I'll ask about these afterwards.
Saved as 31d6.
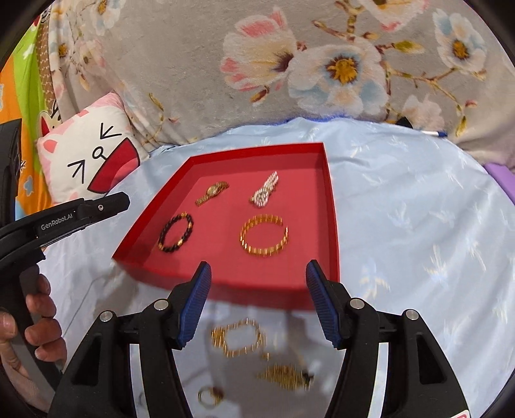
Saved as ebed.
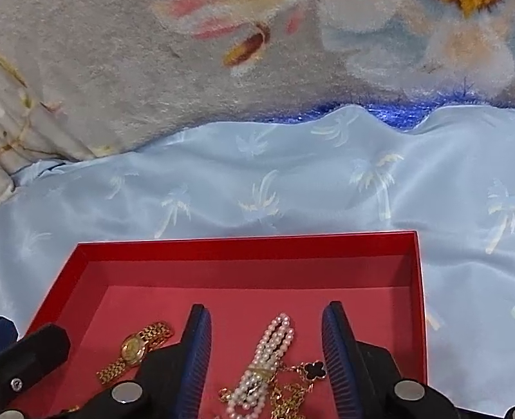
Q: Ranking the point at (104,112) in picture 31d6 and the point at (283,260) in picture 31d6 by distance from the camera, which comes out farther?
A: The point at (104,112) in picture 31d6 is the farther one.
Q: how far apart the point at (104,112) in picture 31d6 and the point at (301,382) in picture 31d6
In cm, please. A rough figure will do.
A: 75 cm or so.
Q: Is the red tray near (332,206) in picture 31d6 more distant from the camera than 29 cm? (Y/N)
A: N
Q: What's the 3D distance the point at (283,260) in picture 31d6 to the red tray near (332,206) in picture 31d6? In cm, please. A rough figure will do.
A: About 7 cm apart.
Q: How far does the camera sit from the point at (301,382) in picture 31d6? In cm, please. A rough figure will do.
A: Roughly 11 cm from the viewpoint.
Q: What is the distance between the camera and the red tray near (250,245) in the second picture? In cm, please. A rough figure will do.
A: Roughly 24 cm.
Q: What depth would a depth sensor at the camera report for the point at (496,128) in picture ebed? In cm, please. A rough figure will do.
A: 27 cm, roughly.
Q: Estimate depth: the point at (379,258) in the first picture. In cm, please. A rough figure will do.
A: About 18 cm.
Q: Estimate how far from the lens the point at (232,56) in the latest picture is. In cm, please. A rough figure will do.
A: Estimated at 34 cm.
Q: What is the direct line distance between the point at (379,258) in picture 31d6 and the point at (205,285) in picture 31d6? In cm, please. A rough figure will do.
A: About 17 cm apart.
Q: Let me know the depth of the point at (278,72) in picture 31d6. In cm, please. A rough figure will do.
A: It's about 34 cm away.
